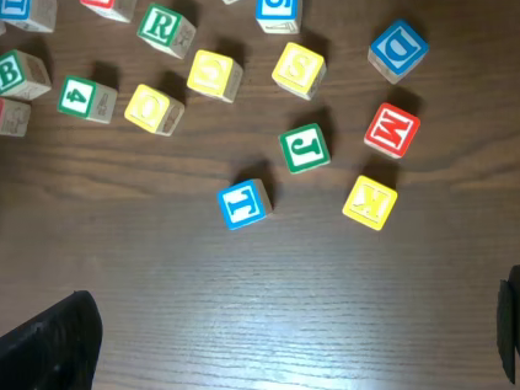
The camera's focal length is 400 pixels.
Prompt: How far am I from the blue-lettered cube seen at (245, 203), measured at the fingertips? Give it in centimeters. Roughly is fine.
Response: around 20 cm

Prompt: Tell me which is closer to the gripper: the green-R wooden cube seen at (167, 32) or the yellow block seen at (373, 198).
Response: the yellow block

